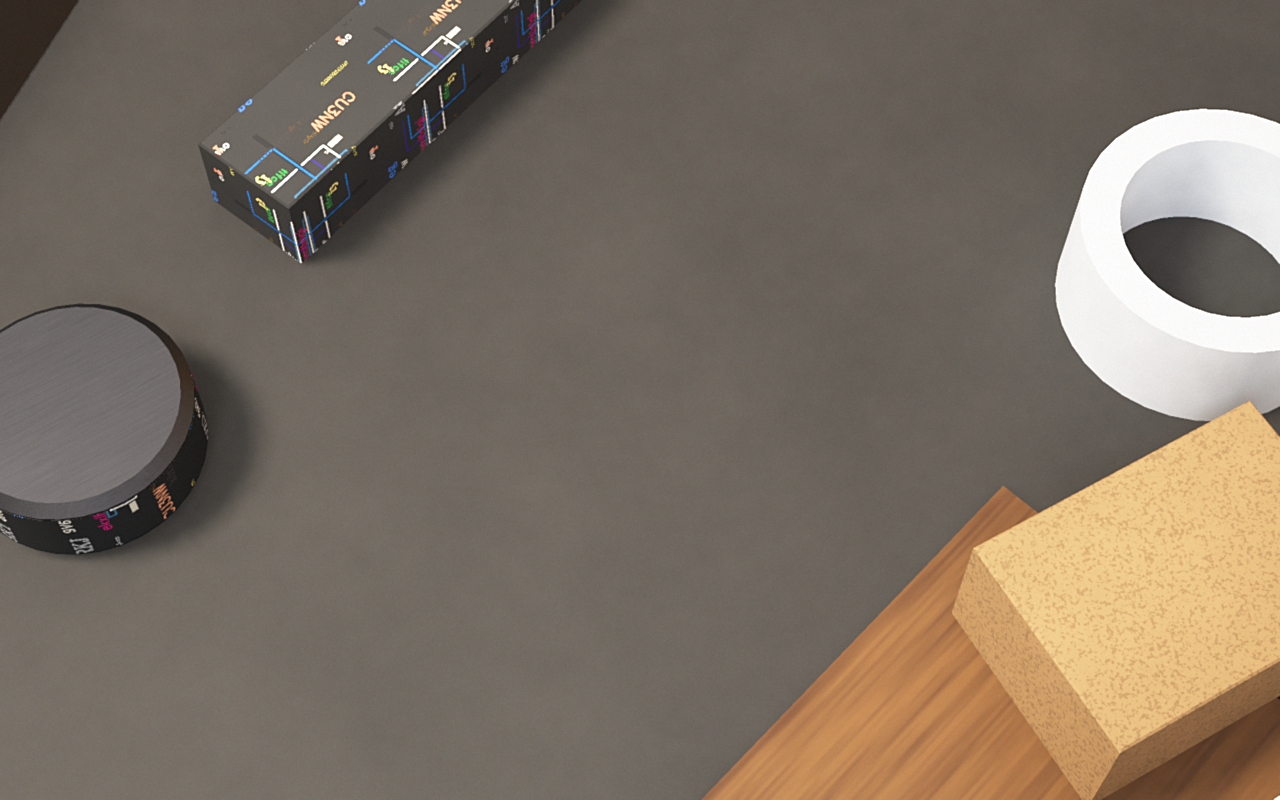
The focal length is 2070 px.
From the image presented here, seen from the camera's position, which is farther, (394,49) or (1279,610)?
(394,49)

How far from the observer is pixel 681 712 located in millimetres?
688

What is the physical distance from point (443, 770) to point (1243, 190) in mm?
362

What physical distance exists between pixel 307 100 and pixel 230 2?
3.81 inches

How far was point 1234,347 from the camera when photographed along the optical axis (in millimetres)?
704

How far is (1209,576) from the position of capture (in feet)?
2.147

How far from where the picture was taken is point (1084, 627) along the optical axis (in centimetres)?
64.5

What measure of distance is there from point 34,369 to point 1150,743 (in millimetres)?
390

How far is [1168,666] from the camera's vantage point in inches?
25.16

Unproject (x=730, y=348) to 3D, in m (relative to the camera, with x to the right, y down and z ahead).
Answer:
(0.033, -0.019, 0.759)

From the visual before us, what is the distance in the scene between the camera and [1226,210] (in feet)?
2.563

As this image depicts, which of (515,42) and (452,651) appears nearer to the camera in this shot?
(452,651)

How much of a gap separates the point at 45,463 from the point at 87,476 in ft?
0.051

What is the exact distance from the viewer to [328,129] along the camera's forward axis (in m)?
0.761

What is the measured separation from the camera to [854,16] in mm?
838

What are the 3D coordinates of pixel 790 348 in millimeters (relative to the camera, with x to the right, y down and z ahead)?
(55, -19, 759)

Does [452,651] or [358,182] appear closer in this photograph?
[452,651]
